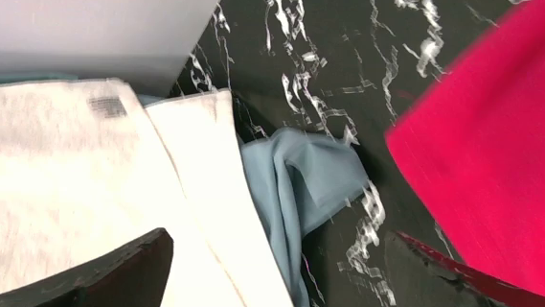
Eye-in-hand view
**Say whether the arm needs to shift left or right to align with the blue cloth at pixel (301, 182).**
right

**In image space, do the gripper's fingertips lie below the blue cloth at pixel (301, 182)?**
yes

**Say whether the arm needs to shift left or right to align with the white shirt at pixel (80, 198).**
left

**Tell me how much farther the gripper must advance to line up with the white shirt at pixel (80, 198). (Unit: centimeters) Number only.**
12.1

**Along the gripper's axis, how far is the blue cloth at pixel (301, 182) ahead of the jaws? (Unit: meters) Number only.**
0.116

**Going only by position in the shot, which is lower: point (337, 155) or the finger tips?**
the finger tips

